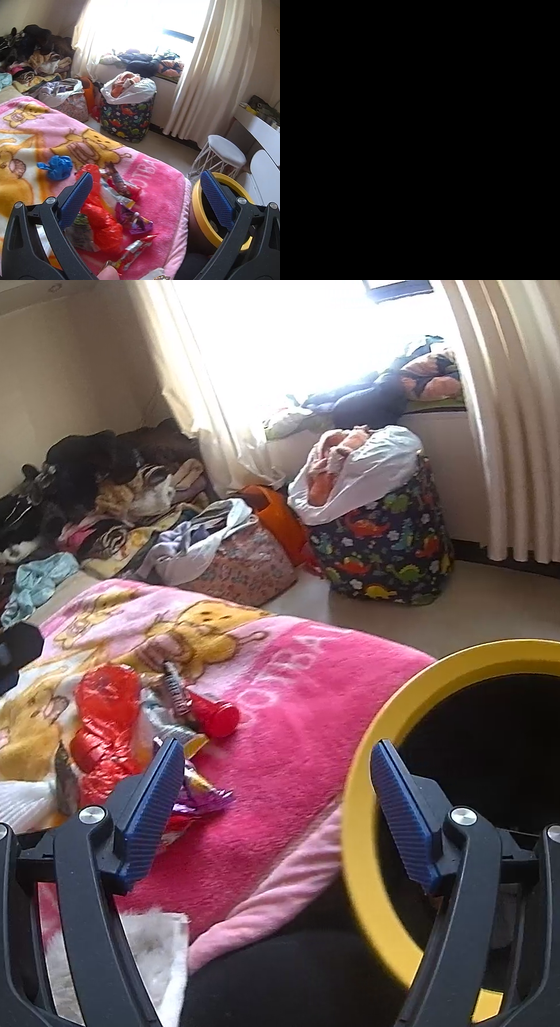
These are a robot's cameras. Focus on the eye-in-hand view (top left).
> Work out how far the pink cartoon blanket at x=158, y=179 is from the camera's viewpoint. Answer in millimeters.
342 millimeters
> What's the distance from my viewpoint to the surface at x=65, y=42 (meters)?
1.199 meters
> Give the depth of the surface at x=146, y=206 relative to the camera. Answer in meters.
0.261 meters
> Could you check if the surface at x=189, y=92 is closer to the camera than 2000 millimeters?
yes
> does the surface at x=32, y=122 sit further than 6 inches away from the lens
yes
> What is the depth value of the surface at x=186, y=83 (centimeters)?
110.9 centimeters
